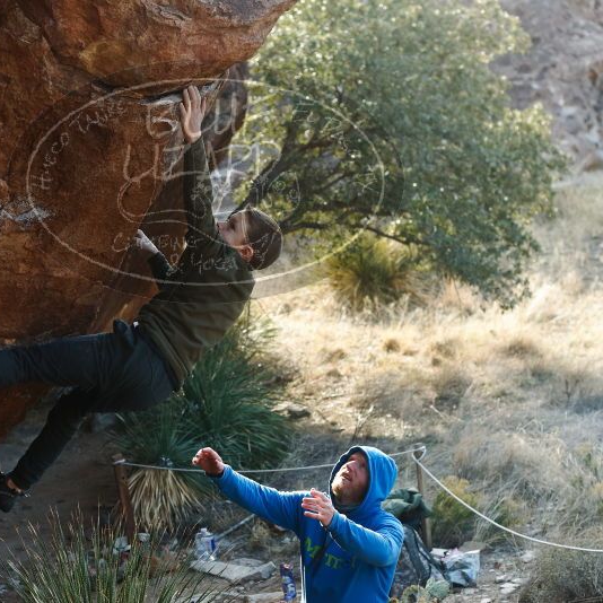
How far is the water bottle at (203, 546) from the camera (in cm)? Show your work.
Edges: (205, 527), (205, 561)
True size ~ 24.4 cm
Size in the image = 561 - 527 = 34 px
Focal length ~ 1120 px
Distance from the camera = focal length * true size / size in the image = 1120 * 24.4 / 34 = 803.8 cm
